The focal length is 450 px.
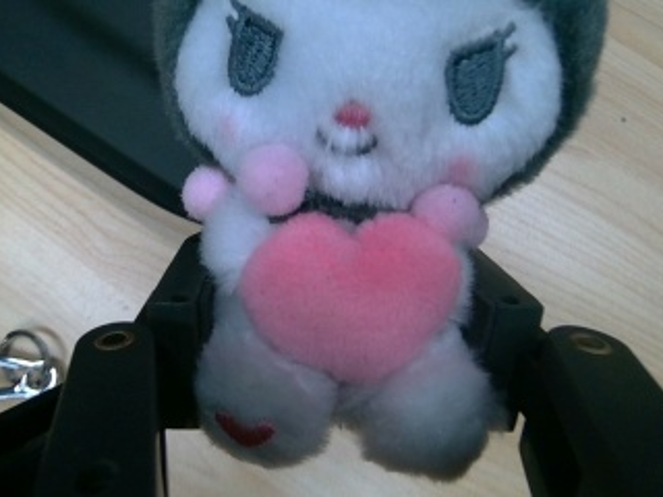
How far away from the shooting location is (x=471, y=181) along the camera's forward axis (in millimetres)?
75

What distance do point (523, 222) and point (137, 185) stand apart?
188mm

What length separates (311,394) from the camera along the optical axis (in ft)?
0.242

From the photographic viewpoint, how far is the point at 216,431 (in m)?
0.077

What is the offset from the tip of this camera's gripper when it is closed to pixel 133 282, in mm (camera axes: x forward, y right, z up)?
(101, -95, -10)

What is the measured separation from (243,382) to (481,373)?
0.041 meters

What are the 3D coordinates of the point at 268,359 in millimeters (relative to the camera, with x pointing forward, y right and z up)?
(74, -11, -18)

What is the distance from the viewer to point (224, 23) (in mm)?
68

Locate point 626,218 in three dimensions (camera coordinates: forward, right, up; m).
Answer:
(0.230, 0.141, 0.014)

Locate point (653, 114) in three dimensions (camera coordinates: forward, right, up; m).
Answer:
(0.233, 0.155, 0.065)

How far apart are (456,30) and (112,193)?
19.5 cm

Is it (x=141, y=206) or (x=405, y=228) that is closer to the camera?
(x=405, y=228)

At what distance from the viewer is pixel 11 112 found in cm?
21.3

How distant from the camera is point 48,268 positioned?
0.211m

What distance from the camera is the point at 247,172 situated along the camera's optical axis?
7.1 centimetres

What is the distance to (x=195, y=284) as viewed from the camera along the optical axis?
0.079m

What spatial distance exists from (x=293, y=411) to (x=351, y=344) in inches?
0.58

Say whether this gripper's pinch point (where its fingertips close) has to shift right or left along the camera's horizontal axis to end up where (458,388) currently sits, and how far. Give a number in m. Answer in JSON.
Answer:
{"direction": "right", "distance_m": 0.023}

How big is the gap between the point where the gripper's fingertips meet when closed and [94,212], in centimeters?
15.5

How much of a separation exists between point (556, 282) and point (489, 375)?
0.167 metres

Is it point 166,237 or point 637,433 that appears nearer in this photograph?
point 637,433

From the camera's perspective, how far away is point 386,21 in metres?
0.064

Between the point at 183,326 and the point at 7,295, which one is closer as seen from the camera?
the point at 183,326

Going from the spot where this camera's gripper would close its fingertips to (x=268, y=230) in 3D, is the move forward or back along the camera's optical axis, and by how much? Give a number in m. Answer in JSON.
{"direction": "back", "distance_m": 0.038}

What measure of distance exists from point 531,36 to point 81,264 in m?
0.214
